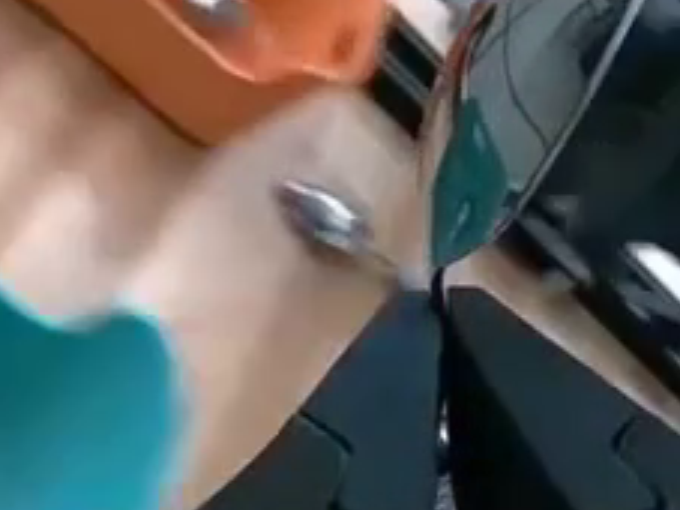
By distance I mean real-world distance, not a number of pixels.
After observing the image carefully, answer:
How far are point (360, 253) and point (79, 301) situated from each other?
0.17m

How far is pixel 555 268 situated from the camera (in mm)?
614

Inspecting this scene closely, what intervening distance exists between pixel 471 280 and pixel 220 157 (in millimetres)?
177

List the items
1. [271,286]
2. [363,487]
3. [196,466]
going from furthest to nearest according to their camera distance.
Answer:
[271,286] → [196,466] → [363,487]

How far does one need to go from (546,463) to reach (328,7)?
0.44 meters

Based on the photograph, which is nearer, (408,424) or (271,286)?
(408,424)

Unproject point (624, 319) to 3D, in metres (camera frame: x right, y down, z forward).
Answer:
(0.187, 0.041, 0.640)

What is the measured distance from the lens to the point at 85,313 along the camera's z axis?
354 millimetres

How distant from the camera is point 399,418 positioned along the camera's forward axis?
0.242ft

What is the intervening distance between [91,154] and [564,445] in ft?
1.14

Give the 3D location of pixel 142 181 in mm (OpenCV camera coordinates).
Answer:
(-82, -31, 406)

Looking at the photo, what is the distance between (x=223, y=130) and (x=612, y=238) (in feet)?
0.72

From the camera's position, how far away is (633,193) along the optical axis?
25.8cm

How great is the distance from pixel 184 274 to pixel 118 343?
0.13 meters

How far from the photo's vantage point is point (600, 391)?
0.08 meters

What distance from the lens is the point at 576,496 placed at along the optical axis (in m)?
0.06

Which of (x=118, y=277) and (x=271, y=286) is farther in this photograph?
(x=271, y=286)

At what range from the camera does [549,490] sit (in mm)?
68

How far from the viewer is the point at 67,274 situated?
13.99 inches

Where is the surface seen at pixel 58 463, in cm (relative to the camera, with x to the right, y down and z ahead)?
(-7.6, 5.6, 26.9)

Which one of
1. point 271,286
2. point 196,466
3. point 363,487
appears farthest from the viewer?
point 271,286

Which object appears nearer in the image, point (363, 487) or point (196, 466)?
point (363, 487)

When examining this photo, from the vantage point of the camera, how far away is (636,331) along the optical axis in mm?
645
